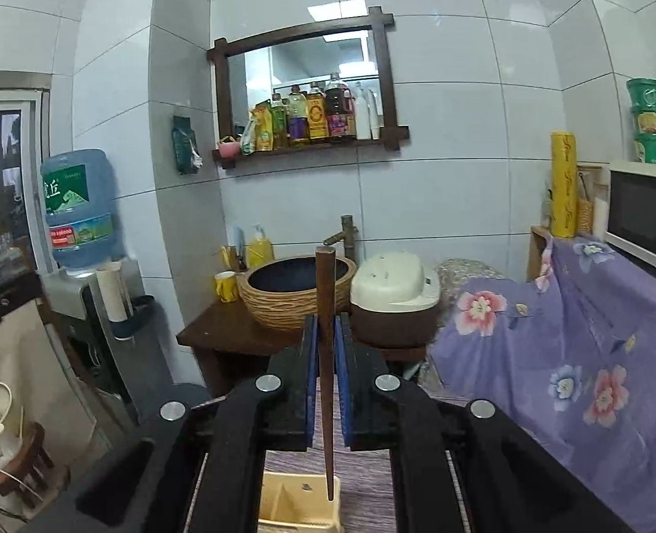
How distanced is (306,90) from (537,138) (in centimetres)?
92.8

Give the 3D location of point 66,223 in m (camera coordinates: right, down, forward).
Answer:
(-0.828, -0.117, 0.711)

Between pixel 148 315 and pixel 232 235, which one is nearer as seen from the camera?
pixel 148 315

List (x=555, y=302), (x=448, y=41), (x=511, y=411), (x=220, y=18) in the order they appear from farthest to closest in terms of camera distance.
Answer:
1. (x=220, y=18)
2. (x=448, y=41)
3. (x=555, y=302)
4. (x=511, y=411)

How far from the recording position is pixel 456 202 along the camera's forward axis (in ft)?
3.579

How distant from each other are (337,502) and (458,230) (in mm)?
1069

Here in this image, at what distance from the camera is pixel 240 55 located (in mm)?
1052

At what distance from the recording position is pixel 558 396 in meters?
0.653

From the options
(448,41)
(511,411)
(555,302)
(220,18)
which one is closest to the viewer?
(511,411)

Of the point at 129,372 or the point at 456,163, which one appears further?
the point at 456,163

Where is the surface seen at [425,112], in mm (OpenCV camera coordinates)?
(366, -566, 1004)

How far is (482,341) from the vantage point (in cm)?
70.7

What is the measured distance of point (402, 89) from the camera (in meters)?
0.991

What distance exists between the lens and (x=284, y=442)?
65mm

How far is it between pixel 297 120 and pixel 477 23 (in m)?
0.847

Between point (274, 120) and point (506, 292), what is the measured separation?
0.968 meters

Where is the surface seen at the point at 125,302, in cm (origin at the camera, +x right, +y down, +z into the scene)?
(-62.6, 12.1, 80.6)

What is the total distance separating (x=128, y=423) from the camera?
87.6 centimetres

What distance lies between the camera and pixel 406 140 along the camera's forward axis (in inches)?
41.53

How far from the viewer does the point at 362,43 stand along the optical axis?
0.959 m

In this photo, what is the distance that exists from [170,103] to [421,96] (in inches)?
36.23

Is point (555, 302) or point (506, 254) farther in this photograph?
point (506, 254)

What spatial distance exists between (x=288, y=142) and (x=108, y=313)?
863 millimetres
